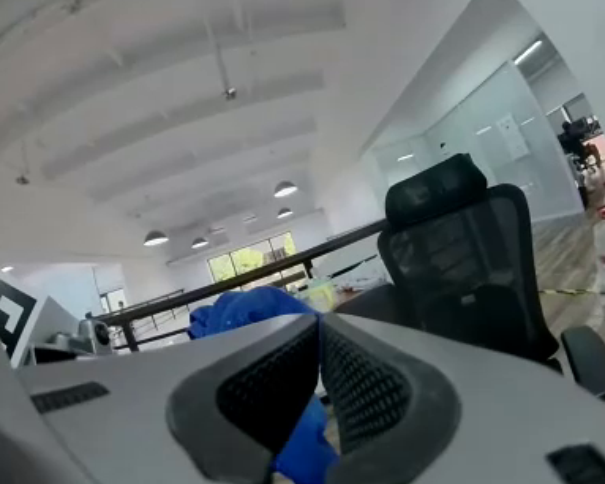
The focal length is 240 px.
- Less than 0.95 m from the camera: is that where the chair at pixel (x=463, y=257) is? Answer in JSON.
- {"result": true}
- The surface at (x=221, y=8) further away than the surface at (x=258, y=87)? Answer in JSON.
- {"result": false}
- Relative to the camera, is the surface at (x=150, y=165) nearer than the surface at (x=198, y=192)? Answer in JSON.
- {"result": true}
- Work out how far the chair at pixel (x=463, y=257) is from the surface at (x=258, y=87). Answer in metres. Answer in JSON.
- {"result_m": 3.80}
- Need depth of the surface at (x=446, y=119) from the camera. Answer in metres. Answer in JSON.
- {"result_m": 3.60}
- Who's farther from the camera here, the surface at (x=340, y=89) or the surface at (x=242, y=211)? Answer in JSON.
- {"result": "surface at (x=242, y=211)"}
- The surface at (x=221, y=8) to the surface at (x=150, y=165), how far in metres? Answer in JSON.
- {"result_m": 3.38}
